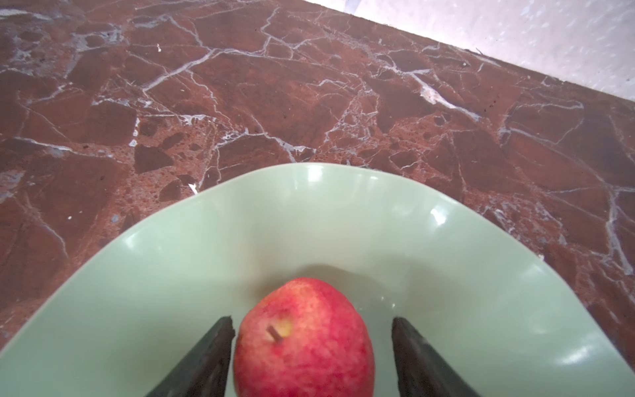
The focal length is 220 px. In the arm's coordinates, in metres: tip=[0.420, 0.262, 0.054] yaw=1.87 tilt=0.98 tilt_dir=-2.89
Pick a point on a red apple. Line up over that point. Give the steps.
Red apple: pixel (305, 340)
Where the gripper would land: (306, 327)
Gap right in the image ≈ -0.001 m
Gap up in the image ≈ -0.005 m
Image right, in the arm's axes = (cos(yaw), sin(yaw)) = (cos(1.87), sin(1.87)) = (-0.295, 0.956)
Image up, in the arm's axes = (-sin(yaw), cos(yaw)) = (-0.956, -0.295)
Move = gap right * image right + gap up * image up = -0.001 * (-0.295, 0.956) + (-0.005) * (-0.956, -0.295) = (0.005, 0.001) m
Target = tip + move = (0.420, 0.262) + (0.005, 0.001) = (0.425, 0.263) m
Length of the move = sqrt(0.005^2 + 0.001^2) = 0.005 m
Lined up already (within 0.02 m)? 0.005 < 0.02, so yes
